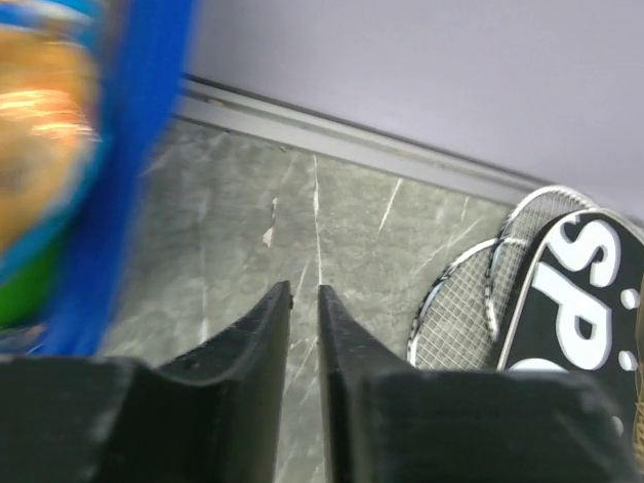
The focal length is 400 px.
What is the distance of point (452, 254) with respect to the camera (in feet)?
1.319

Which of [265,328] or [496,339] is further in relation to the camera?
[496,339]

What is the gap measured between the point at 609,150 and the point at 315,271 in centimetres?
30.7

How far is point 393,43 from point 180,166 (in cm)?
19.5

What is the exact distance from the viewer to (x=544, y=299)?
0.379m

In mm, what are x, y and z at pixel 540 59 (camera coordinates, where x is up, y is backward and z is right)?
(133, -293, 160)

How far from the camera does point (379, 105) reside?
0.365 m

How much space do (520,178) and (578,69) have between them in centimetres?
17.0

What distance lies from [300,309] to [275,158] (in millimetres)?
138

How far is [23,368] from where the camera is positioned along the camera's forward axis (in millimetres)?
34

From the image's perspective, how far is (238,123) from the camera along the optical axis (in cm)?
36.4

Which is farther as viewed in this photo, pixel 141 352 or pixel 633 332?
pixel 633 332

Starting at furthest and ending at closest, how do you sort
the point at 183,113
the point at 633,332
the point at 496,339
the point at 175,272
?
the point at 633,332, the point at 496,339, the point at 183,113, the point at 175,272

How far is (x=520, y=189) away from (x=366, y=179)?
192mm

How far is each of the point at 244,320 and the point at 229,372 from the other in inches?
1.39

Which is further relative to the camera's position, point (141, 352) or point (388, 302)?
point (388, 302)

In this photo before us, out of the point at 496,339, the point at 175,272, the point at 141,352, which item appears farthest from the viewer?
the point at 496,339

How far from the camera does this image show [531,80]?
12.33 inches

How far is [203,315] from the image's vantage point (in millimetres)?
310

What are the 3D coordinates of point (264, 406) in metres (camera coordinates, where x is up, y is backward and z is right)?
(-0.037, -0.088, -0.013)

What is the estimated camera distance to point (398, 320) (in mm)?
363

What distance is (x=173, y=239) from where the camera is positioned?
0.319 m

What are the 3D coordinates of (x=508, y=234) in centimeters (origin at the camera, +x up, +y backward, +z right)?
(0.8, -42.0, 19.5)
